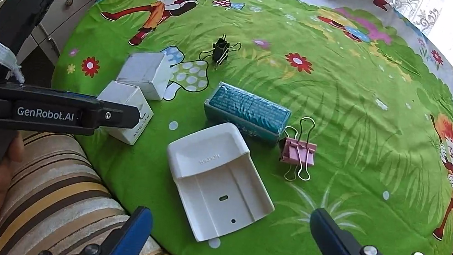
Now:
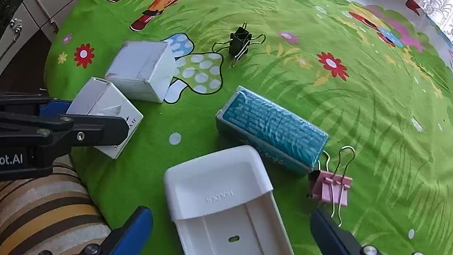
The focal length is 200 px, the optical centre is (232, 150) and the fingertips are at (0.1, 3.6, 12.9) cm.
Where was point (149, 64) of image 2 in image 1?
[152, 69]
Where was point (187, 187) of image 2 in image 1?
[184, 153]
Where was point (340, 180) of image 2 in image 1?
[305, 145]
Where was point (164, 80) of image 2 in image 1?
[162, 83]
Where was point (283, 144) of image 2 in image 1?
[254, 119]
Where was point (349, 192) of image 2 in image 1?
[315, 156]
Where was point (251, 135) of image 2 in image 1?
[230, 114]
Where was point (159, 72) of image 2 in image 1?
[159, 76]
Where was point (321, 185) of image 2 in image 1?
[288, 148]
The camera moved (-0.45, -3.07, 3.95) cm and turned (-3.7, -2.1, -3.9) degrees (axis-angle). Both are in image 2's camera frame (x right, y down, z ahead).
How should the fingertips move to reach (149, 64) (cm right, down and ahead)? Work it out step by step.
Match in image 1: (152, 69)
Lens distortion: significant, but it mostly cancels in the depth
With the camera's turn undone = (152, 69) rotated by (3.7, 2.1, 3.9) degrees = (164, 50)
Parallax in x = 164 - 149 = 15 px
Pixels from centre = 164 - 232 = -68 px
Depth = (focal length · move right - pixels from centre · move ahead) / parallax = (200 · (-0.45) - (-68) · 3.95) / 15 = (-90 - (-268.6)) / 15 = 178.6 / 15 = 11.9 cm
Right of the camera ≈ -5.6 cm
Down from the camera ≈ -5.9 cm
Offset = (right, down, depth) - fingertips = (-5.6, -5.9, 11.9) - (0.1, 3.6, 12.9) = (-5.7, -9.5, -1.0) cm
Between the fingers? no
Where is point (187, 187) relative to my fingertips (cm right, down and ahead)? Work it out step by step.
Match in image 1: (184, 153)
Lens distortion: small
With the camera's turn undone = (184, 153) rotated by (3.7, 2.1, 3.9) degrees = (192, 137)
Parallax in y = 137 - 187 = -50 px
Pixels from centre = 137 - 150 = -13 px
Depth = (focal length · move down - pixels from centre · move ahead) / parallax = (200 · (-3.07) - (-13) · 3.95) / (-50) = (-614 - (-51.35)) / (-50) = -562.65 / (-50) = 11.3 cm
Right of the camera = (x - centre x) · depth / focal length = (187 - 232) · 11.3 / 200 = -2.5 cm
Down from the camera = (y - centre y) · depth / focal length = (187 - 150) · 11.3 / 200 = 2.1 cm
Offset = (right, down, depth) - fingertips = (-2.5, 2.1, 11.3) - (0.1, 3.6, 12.9) = (-2.6, -1.5, -1.6) cm
Between the fingers? no
